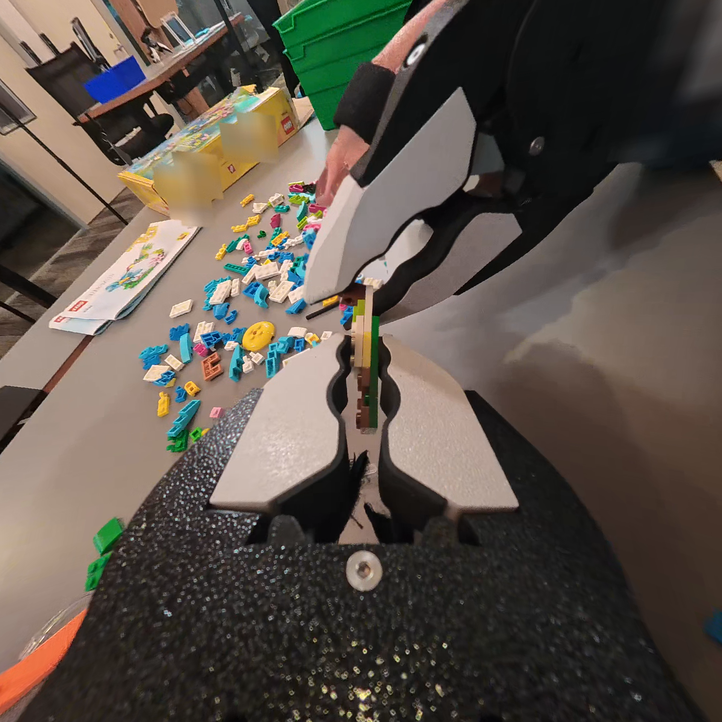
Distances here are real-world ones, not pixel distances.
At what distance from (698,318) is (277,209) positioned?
40.1 centimetres

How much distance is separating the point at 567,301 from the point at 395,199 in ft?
0.479

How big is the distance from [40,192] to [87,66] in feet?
4.106

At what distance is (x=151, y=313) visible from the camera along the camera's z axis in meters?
0.352

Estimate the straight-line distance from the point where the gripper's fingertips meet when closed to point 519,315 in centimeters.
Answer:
11.8

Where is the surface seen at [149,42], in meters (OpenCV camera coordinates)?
(-1.505, -2.268, 2.156)

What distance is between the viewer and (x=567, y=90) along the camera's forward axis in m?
0.097

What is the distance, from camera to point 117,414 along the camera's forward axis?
0.273 m

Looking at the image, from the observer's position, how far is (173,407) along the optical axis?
25.6cm

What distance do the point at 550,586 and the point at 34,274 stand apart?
442.5 cm

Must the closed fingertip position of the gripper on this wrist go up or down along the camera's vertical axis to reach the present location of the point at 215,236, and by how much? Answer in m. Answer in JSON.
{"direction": "up", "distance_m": 0.159}

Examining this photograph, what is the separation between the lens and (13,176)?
9.037ft

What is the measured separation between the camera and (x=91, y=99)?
2.366 metres

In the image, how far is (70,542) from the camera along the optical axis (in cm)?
21.3

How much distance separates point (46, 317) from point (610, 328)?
66.6cm

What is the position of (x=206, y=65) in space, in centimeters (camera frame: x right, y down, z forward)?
(-106.8, -204.6, 209.6)

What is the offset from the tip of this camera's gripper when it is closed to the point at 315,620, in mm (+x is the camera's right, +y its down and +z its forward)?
(-7, 47, -100)

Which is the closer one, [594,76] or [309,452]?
[309,452]

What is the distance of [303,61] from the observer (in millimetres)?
410

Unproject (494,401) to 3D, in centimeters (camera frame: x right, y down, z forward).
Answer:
(7.6, 2.3, 17.3)

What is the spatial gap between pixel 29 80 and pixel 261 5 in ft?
9.921

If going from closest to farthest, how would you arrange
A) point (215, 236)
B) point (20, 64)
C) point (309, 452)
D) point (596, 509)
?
point (309, 452), point (596, 509), point (215, 236), point (20, 64)

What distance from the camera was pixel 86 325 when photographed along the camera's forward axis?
0.375 metres

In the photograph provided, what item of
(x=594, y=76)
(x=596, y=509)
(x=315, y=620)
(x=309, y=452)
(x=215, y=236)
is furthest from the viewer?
(x=215, y=236)

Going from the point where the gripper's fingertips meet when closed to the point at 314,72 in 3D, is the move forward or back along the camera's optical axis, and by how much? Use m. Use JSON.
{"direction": "forward", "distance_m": 0.274}

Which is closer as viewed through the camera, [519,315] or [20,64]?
[519,315]
